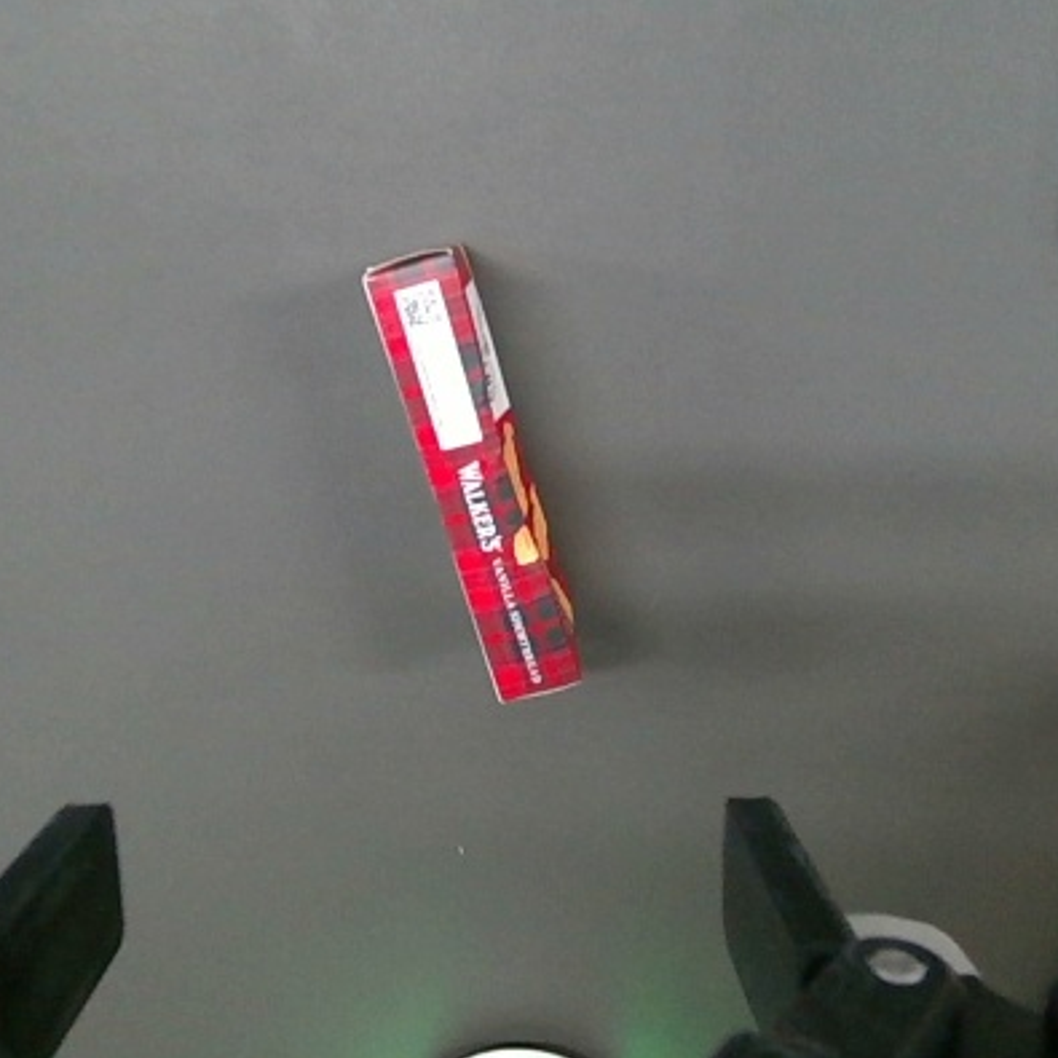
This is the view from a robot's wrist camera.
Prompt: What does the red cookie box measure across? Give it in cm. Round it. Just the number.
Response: 4

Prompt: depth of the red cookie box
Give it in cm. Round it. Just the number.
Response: 46

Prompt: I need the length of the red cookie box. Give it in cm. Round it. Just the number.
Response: 21

